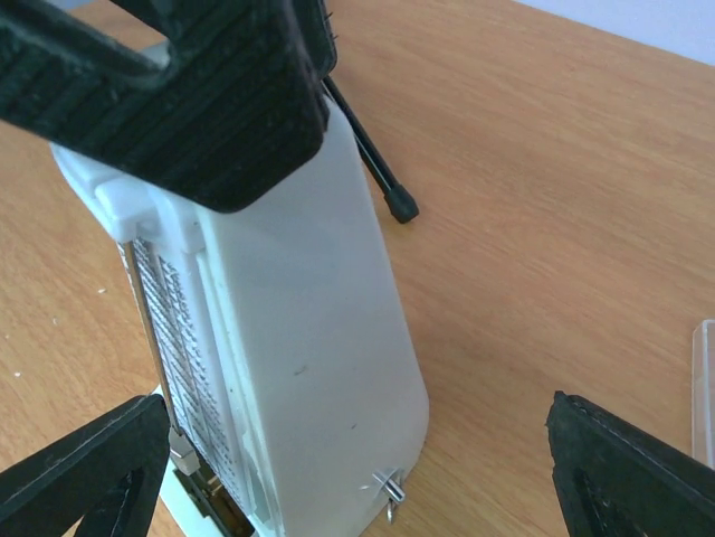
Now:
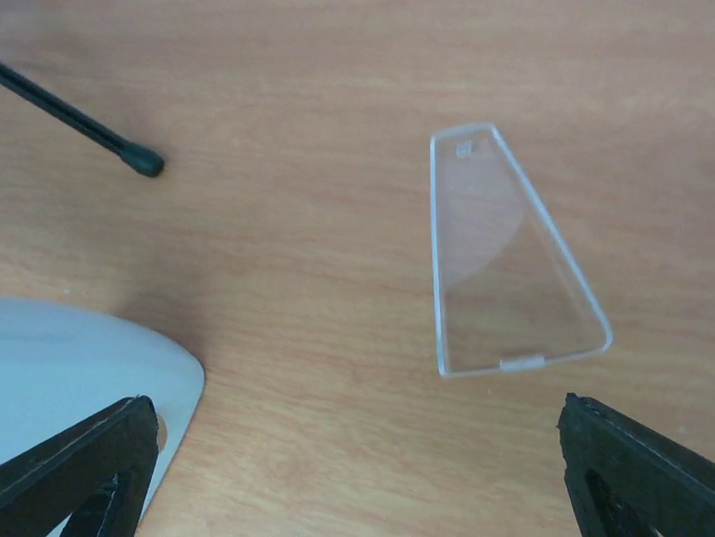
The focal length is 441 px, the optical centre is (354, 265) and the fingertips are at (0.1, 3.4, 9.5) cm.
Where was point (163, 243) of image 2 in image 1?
[398, 289]
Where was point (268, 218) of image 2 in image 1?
[512, 316]
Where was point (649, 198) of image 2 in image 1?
out of view
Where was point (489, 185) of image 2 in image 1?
out of view
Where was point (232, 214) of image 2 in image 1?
[475, 295]
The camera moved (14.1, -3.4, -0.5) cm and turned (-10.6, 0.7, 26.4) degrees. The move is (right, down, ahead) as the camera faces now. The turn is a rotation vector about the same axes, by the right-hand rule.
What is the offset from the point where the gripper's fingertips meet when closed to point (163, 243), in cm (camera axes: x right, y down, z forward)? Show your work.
Same point in image 1: (398, 289)
Lens distortion: small
Corrected for the turn = (398, 289) rotated by (10.6, -0.7, -26.4) degrees = (381, 189)
Shift in x = 381 − 163 = 218 px
Pixels from centre = 381 − 354 = 27 px
Depth = (focal length × move right − pixels from centre × move ahead) / shift = (441 × 14.1 − 27 × (-0.5)) / 218 = (6218.1 − (-13.5)) / 218 = 6231.6 / 218 = 28.6 cm
Right of the camera = (x − centre x) × depth / focal length = (163 − 354) × 28.6 / 441 = -12.4 cm
Down from the camera = (y − centre y) × depth / focal length = (243 − 265) × 28.6 / 441 = -1.4 cm
From the fingertips = (right, down, depth) − fingertips = (-12.4, -1.4, 28.6) − (0.1, 3.4, 9.5) = (-12.5, -4.8, 19.1) cm
Between the fingers? no
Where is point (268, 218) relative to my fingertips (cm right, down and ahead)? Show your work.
Same point in image 1: (512, 316)
Lens distortion: small
Corrected for the turn = (512, 316) rotated by (10.6, -0.7, -26.4) degrees = (495, 162)
Shift in x = 495 − 268 = 227 px
Pixels from centre = 495 − 354 = 141 px
Depth = (focal length × move right − pixels from centre × move ahead) / shift = (441 × 14.1 − 141 × (-0.5)) / 227 = (6218.1 − (-70.5)) / 227 = 6288.6 / 227 = 27.7 cm
Right of the camera = (x − centre x) × depth / focal length = (268 − 354) × 27.7 / 441 = -5.4 cm
Down from the camera = (y − centre y) × depth / focal length = (218 − 265) × 27.7 / 441 = -3.0 cm
From the fingertips = (right, down, depth) − fingertips = (-5.4, -3.0, 27.7) − (0.1, 3.4, 9.5) = (-5.5, -6.4, 18.2) cm
Between the fingers? no
